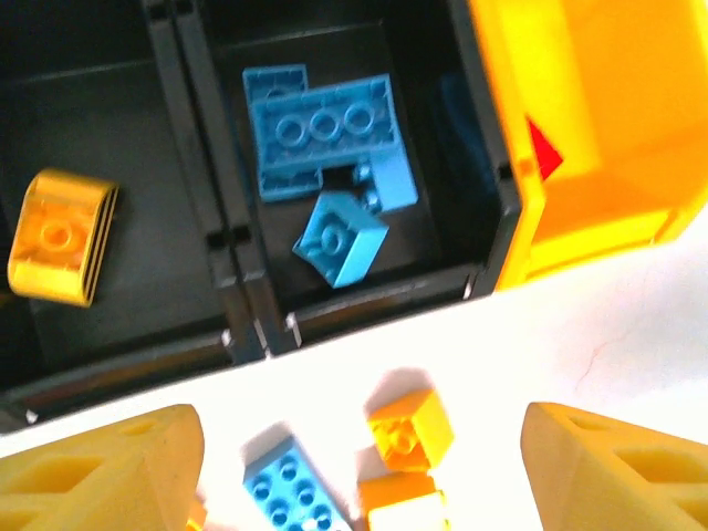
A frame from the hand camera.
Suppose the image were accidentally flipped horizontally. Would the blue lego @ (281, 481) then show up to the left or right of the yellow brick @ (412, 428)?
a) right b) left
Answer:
a
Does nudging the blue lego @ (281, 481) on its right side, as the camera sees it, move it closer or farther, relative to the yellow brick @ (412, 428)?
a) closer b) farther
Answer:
b
